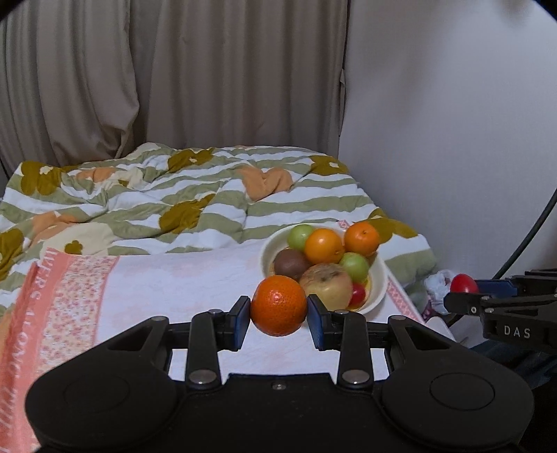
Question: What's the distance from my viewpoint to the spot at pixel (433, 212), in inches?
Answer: 33.1 in.

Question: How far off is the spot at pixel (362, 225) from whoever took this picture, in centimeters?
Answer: 40.6 cm.

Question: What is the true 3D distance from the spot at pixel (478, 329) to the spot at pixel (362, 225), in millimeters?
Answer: 679 mm.

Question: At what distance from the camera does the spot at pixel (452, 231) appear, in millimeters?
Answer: 763 mm.

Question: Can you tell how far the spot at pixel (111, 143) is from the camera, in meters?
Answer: 1.122 m.

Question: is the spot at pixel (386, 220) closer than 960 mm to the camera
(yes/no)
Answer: Yes.

